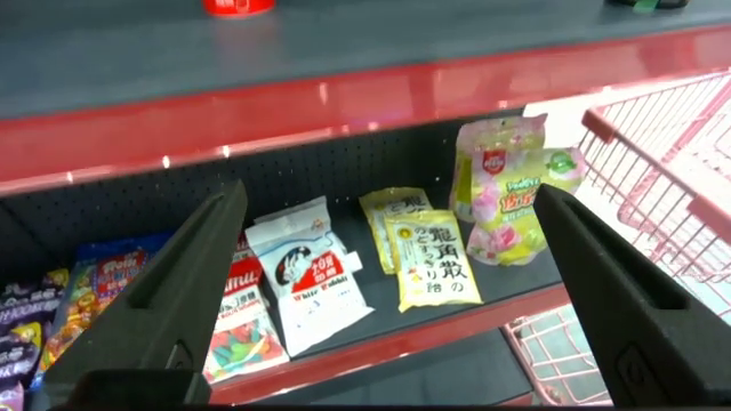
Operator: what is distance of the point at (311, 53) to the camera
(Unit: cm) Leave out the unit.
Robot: 25.9
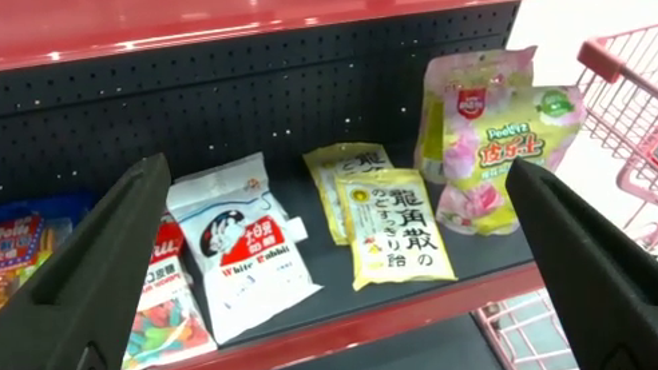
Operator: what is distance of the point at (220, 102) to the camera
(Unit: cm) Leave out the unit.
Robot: 60.1
